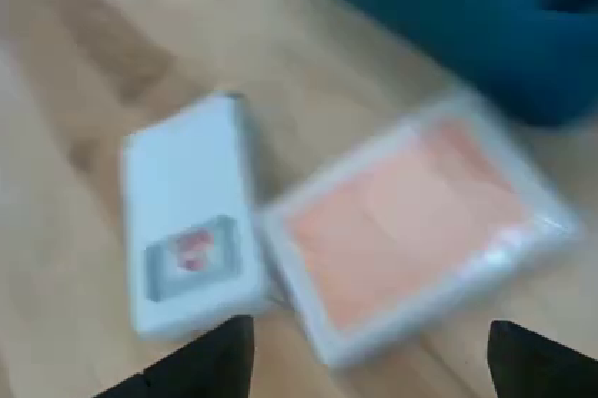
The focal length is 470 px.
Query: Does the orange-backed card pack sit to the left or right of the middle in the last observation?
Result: Right
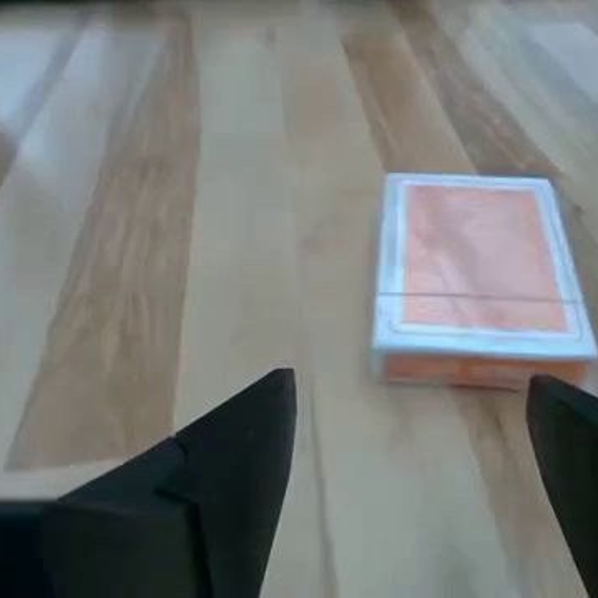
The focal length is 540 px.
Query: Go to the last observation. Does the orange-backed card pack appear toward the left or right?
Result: Right
